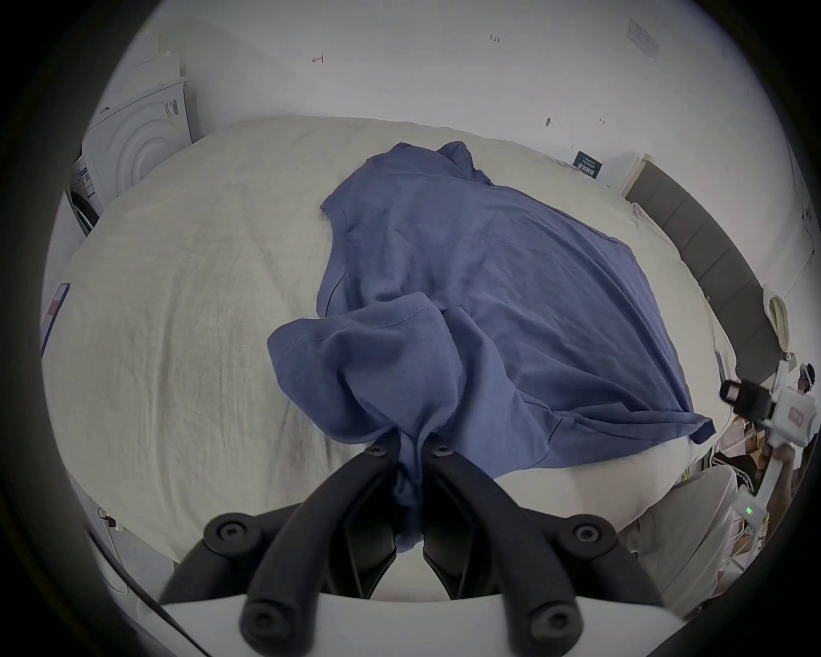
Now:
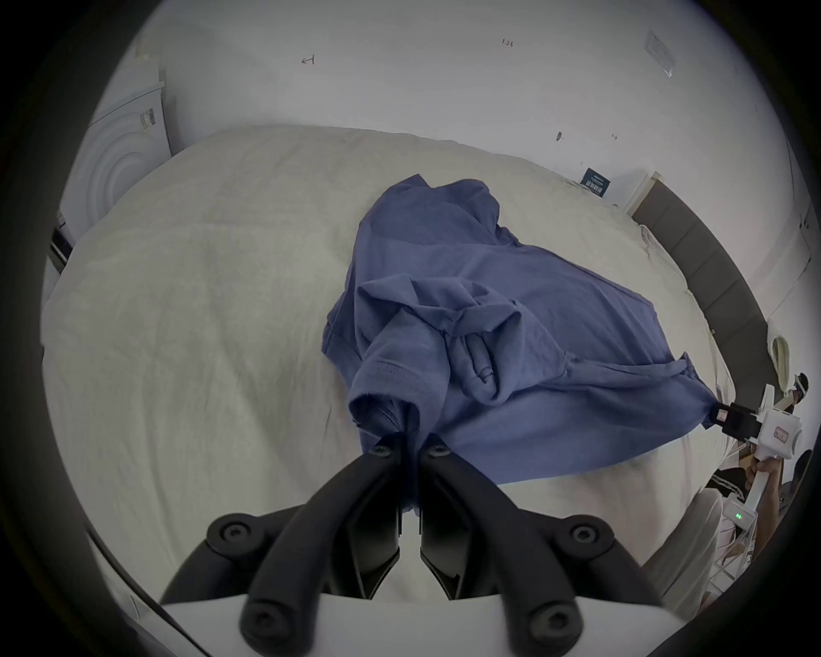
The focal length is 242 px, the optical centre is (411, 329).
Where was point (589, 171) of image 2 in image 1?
[580, 154]
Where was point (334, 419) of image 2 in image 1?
[329, 275]
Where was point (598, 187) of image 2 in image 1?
[590, 169]
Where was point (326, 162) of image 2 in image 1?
[336, 139]
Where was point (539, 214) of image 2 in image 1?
[520, 178]
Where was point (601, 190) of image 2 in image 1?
[593, 172]
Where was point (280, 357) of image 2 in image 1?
[294, 242]
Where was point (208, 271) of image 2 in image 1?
[241, 202]
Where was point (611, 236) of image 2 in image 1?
[596, 204]
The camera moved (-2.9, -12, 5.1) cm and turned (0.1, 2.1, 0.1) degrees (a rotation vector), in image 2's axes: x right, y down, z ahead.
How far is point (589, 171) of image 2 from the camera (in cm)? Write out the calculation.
In image 1: (580, 154)
Lens distortion: too large to triangulate
Estimated depth: about 75.8 cm
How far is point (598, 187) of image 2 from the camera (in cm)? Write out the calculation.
In image 1: (590, 169)
Lens distortion: too large to triangulate
Estimated depth: about 81.7 cm
